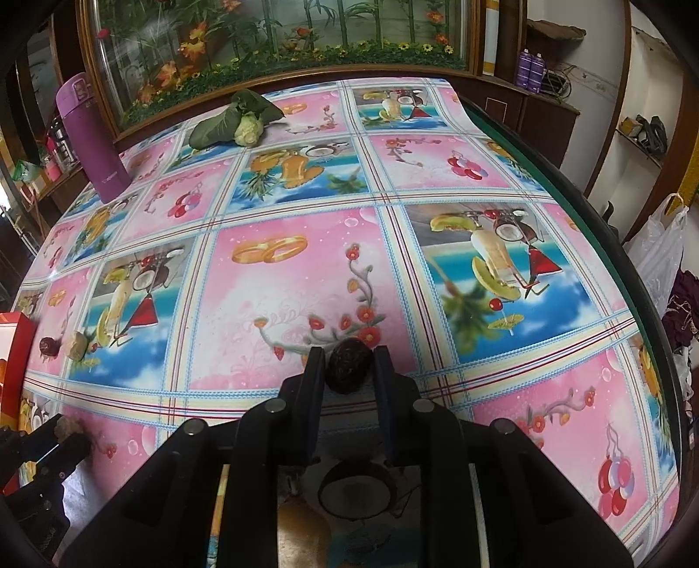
Compute the norm of the vector from the spot at pixel column 185, row 211 to the spot at pixel column 442, row 196. Measure in cm.
Answer: Around 24.2 cm.
Depth of the spot at pixel column 185, row 211 minus depth of the spot at pixel column 472, row 390 in cm?
Answer: Around 10.9 cm.
Could you estimate how far the spot at pixel column 374, row 444 is from the camera in cm?
Answer: Around 10.6 cm.
Is the distance from the camera to the spot at pixel column 412, row 249 smaller than the distance from the camera to the spot at pixel column 442, row 196? (yes/no)
Answer: Yes.
